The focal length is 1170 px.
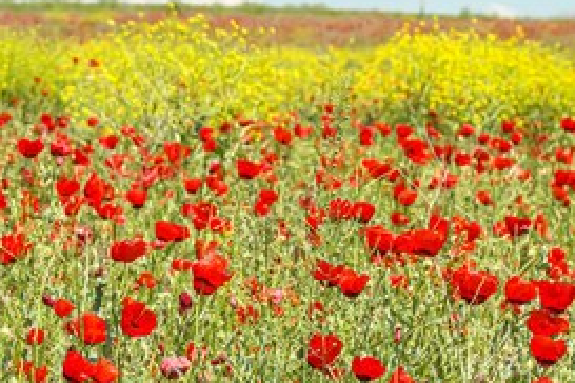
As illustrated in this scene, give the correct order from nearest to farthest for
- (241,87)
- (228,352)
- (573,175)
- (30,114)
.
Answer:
(228,352)
(573,175)
(241,87)
(30,114)

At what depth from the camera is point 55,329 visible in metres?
3.72

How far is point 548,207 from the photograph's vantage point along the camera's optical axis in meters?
6.85

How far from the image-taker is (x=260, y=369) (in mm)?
3304

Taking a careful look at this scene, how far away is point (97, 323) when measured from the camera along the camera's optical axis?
2694mm

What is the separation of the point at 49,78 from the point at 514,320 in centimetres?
1071

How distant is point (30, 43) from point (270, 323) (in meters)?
12.6

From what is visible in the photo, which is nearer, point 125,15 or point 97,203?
point 97,203

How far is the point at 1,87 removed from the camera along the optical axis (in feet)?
40.3

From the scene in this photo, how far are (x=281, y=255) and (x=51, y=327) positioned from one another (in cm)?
134

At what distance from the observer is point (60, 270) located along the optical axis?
170 inches

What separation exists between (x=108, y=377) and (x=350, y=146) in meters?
6.00

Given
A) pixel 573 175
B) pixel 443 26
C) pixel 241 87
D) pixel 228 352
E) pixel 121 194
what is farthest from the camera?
pixel 443 26

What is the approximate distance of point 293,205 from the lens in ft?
20.0

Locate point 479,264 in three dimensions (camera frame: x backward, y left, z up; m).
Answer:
(-4.72, -0.76, -0.29)

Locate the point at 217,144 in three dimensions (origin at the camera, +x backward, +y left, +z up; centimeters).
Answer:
(-777, 46, 31)

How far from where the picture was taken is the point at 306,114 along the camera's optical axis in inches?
432

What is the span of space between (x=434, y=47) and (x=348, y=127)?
2222 mm

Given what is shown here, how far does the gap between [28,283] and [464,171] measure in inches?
151

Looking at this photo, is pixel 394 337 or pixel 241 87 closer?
pixel 394 337

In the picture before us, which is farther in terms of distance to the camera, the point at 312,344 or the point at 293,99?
the point at 293,99

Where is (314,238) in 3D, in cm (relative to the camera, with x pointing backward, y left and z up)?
(-451, -10, -18)

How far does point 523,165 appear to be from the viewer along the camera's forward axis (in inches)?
343
